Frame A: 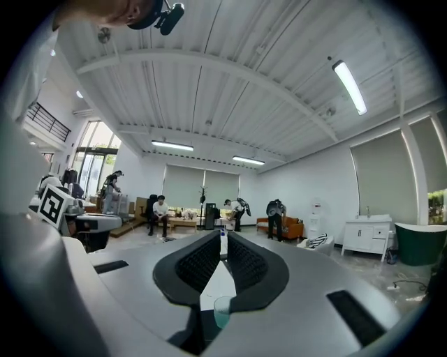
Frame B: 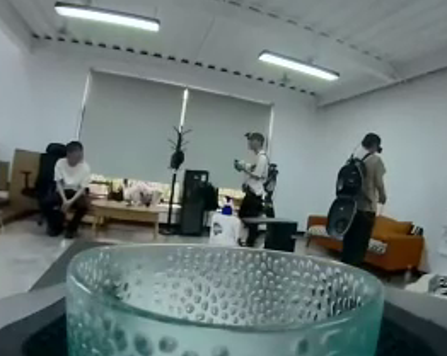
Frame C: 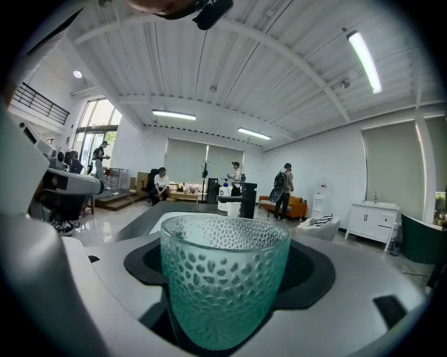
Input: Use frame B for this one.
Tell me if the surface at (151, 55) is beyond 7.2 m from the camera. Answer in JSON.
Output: {"result": false}
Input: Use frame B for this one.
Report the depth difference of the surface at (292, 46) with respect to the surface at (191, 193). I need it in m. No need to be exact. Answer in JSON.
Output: {"result_m": -0.9}
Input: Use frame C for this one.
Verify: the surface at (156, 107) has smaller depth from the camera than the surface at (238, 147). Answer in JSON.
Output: {"result": true}
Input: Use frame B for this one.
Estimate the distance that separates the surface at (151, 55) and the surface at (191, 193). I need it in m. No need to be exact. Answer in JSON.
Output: {"result_m": 2.5}
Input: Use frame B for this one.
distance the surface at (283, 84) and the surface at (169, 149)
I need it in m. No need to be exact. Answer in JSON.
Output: {"result_m": 2.5}
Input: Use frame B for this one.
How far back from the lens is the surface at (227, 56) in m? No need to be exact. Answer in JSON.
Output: {"result_m": 3.8}
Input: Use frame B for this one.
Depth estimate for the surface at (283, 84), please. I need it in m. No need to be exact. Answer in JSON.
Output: {"result_m": 4.6}
